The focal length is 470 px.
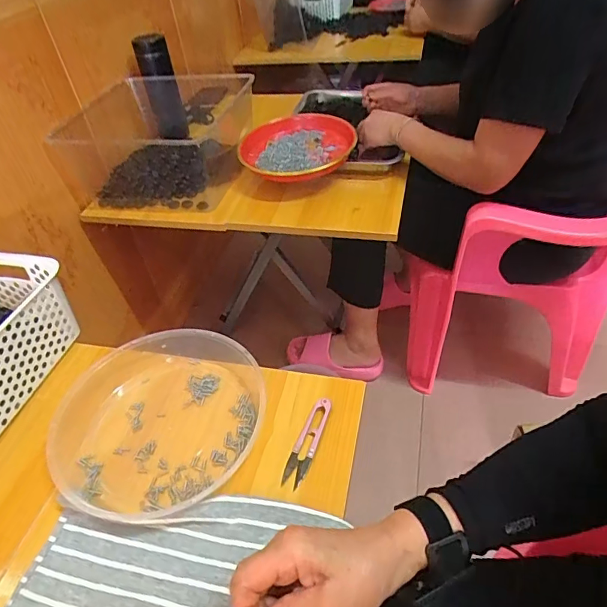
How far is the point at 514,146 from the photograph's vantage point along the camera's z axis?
27.33 inches

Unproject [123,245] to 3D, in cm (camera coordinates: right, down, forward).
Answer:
(-40.2, -12.9, 104.0)

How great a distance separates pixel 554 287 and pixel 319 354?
0.529m

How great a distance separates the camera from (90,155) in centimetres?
92.5

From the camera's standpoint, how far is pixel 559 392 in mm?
1076

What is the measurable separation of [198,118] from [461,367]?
989 millimetres

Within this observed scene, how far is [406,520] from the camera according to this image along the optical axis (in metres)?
0.347

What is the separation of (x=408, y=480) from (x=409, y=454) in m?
0.057

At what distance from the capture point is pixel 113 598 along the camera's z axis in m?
0.405

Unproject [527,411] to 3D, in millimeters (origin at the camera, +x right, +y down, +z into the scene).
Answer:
(513, 248, 1065)

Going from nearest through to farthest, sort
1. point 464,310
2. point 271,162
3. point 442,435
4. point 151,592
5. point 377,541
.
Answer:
point 377,541, point 151,592, point 271,162, point 442,435, point 464,310

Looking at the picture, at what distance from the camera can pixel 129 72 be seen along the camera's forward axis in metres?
1.009

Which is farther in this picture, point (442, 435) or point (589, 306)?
point (442, 435)

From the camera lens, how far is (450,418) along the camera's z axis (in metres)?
1.080

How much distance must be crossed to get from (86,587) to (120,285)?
2.520 feet

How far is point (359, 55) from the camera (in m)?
1.482

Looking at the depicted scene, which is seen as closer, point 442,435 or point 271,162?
point 271,162

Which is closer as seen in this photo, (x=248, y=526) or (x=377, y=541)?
(x=377, y=541)

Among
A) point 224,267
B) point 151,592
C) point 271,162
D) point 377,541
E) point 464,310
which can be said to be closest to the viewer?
point 377,541

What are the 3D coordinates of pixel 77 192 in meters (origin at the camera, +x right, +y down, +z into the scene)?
(-0.438, -0.216, 0.903)

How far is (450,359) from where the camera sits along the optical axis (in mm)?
1329

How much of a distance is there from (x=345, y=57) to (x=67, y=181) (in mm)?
1061

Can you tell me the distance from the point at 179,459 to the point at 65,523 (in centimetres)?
11.9
